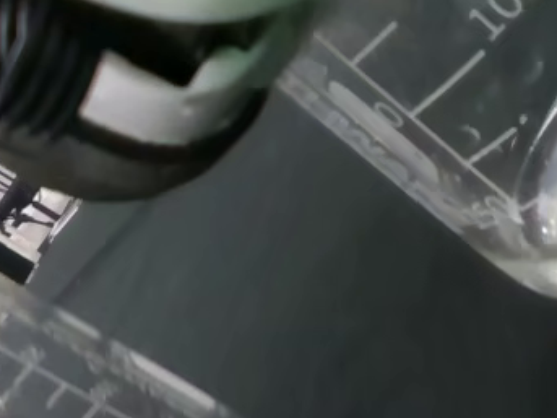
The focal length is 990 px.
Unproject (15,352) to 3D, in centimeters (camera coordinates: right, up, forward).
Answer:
(-4.7, -2.6, 18.0)

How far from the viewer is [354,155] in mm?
291

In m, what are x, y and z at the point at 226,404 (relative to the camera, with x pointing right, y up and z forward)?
(-0.014, -0.052, 0.263)

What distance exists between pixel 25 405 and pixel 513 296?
9.1cm

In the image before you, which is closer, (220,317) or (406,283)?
(406,283)

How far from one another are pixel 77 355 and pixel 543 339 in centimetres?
8.7

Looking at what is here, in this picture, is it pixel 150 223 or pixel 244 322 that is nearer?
pixel 244 322

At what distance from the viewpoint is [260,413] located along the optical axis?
0.787 feet

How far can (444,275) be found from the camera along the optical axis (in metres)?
0.202

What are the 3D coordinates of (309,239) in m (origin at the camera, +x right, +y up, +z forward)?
(0.009, -0.009, 0.283)

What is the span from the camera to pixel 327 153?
0.314 m

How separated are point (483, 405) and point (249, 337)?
12.2 centimetres

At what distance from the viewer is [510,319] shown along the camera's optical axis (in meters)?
0.172

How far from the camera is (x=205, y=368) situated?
0.966 ft

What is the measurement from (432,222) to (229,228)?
147mm

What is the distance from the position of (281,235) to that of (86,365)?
0.123 m

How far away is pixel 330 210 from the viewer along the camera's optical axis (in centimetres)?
28.2

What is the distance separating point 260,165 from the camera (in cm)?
37.4

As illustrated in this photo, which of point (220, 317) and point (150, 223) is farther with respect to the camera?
point (150, 223)

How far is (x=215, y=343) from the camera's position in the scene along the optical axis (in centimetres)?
29.9

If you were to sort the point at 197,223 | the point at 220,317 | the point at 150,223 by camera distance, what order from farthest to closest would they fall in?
the point at 150,223 → the point at 197,223 → the point at 220,317

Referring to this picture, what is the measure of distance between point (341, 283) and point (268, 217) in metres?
0.086

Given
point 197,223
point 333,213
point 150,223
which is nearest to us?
point 333,213
